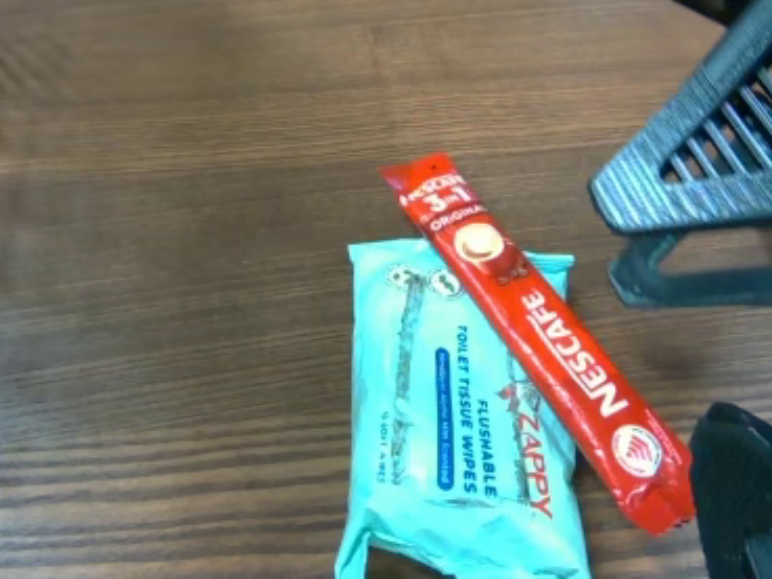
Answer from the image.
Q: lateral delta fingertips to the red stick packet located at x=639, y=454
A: right 87 mm
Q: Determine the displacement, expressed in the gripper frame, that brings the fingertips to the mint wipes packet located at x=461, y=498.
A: right 33 mm, down 83 mm, forward 62 mm
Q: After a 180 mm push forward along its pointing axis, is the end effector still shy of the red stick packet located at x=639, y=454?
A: nope
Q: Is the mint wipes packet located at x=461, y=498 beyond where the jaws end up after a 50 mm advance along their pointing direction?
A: yep
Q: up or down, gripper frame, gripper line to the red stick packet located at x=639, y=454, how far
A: down 80 mm
